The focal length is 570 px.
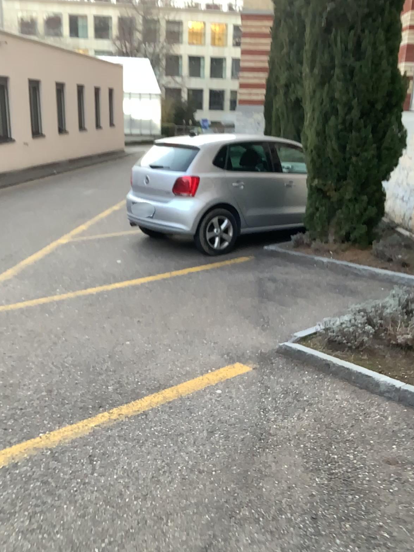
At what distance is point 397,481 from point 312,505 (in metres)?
0.44

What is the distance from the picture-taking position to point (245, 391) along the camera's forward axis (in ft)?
11.2

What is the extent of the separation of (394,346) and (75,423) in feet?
7.22

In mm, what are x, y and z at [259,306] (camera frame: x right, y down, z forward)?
(448, 265, 4890)

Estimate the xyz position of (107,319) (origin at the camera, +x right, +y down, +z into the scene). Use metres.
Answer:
(-0.80, 0.36, 4.57)

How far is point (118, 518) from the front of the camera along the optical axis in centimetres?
230

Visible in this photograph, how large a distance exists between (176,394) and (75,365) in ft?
2.59

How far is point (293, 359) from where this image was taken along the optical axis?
385cm

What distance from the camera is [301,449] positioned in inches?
110

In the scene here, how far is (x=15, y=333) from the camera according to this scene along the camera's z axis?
4.25 meters

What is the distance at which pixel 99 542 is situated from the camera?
2.16 m

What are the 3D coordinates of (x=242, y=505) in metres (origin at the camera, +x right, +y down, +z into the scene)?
(0.15, 0.98, 2.39)

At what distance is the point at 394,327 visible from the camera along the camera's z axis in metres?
3.98

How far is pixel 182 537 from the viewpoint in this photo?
7.22 feet

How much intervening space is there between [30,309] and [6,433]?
1.97 meters

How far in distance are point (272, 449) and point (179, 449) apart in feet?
1.52

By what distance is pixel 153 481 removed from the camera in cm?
254
